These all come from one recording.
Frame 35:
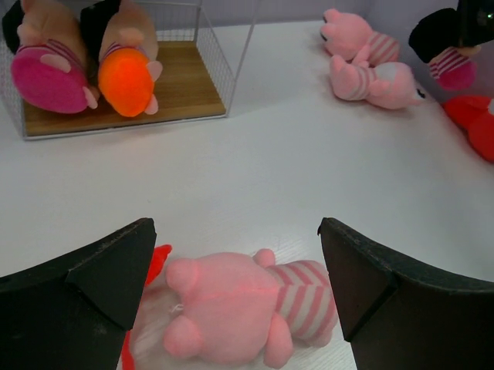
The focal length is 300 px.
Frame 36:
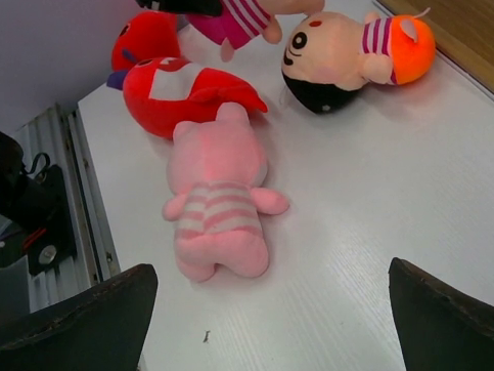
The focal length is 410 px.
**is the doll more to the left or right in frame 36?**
right

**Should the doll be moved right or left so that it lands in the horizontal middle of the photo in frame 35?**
right

